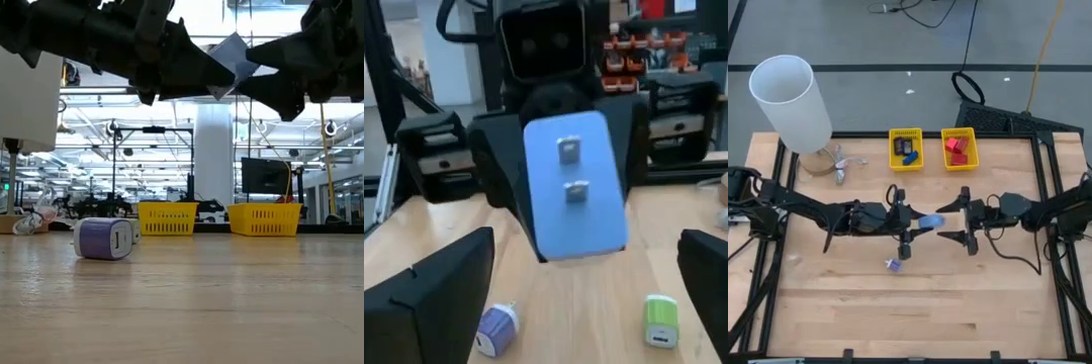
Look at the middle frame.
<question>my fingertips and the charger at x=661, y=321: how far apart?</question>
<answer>~8.7 in</answer>
